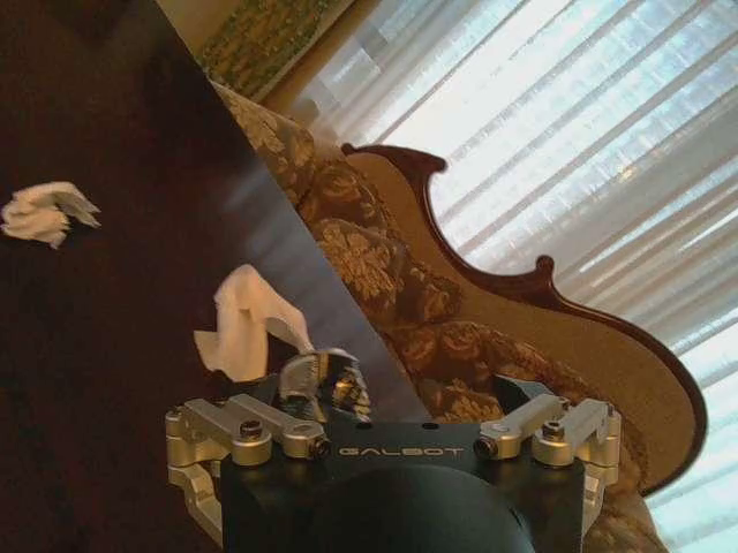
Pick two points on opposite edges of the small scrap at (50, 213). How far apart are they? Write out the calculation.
Physical span ≈ 4.0 cm
Opposite edges: (50, 182), (50, 245)
Span in pixels = 245 - 182 = 63 px
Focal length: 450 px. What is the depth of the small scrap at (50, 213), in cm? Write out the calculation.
Distance = focal length * physical span / span in pixels = 450 * 4.0 / 63 = 28.6 cm
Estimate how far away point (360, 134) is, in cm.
256.0
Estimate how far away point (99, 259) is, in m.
0.31
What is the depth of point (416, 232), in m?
1.73
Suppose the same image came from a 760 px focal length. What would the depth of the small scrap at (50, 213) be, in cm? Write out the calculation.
Distance = focal length * physical span / span in pixels = 760 * 4.0 / 63 = 48.3 cm
